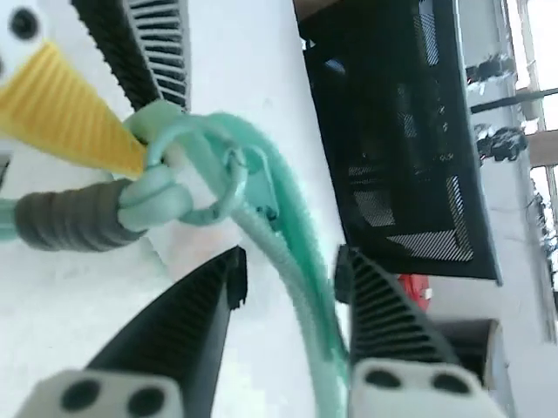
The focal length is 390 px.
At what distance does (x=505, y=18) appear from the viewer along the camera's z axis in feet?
5.58

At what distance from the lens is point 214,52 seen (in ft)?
1.28

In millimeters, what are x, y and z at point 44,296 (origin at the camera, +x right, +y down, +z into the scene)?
(-137, 49, 222)

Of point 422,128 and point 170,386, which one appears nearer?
point 170,386

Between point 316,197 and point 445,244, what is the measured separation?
0.23 metres

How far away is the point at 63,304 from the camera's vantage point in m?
0.23

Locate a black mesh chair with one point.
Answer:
(392,131)

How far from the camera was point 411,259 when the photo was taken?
2.188ft

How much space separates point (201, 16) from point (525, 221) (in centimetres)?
198.1

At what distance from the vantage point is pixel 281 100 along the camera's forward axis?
1.597 ft

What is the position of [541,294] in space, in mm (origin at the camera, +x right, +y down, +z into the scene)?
(1252, 420, 1936)

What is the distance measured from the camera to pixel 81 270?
0.795 ft

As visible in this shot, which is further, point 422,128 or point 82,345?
point 422,128

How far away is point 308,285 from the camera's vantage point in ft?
0.41

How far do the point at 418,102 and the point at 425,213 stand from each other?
176 mm

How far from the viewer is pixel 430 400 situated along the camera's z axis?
72 mm

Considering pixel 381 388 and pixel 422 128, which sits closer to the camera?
pixel 381 388

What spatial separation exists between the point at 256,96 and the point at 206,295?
36.4cm
